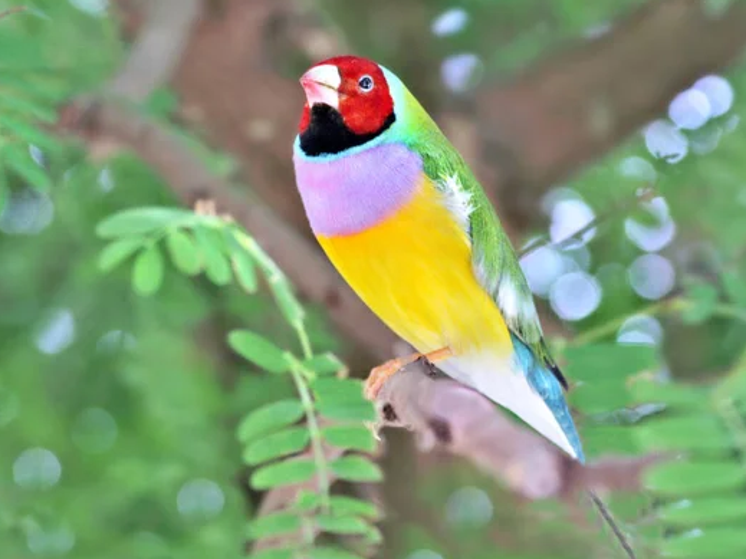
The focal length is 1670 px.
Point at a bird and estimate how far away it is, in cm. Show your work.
Position in the image: (423, 246)
Edge pixels: (311, 69), (630, 556)
Span in the image = √((630 - 311)² + (556 - 69)²) = 582 px
Real span ≈ 13.8 cm
Distance = focal length · real span / span in the image = 1670 · 13.8 / 582 = 39.6 cm
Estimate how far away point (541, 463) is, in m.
0.360
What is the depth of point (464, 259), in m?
0.400
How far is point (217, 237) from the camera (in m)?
0.410
